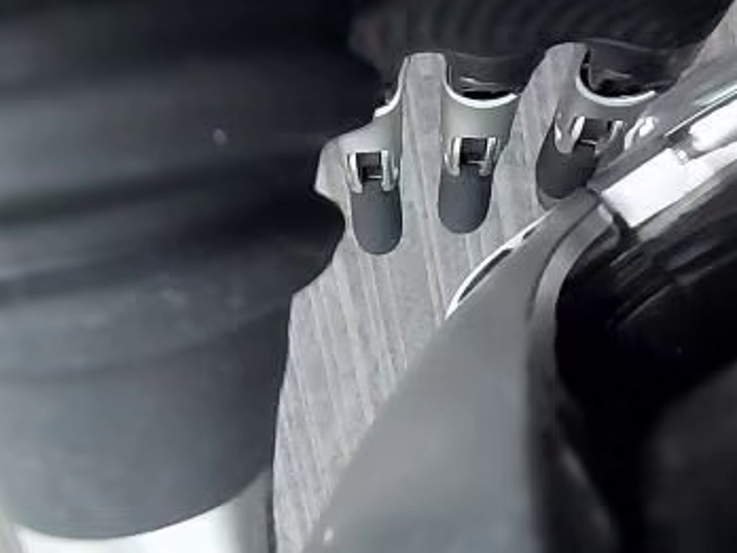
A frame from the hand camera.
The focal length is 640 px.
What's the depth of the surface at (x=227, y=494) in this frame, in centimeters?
around 6.4 centimeters
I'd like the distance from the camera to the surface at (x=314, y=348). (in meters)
around 0.645 meters
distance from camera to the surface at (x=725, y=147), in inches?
around 5.7 inches
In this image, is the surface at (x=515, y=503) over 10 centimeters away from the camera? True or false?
false
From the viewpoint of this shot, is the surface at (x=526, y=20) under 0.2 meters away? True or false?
true
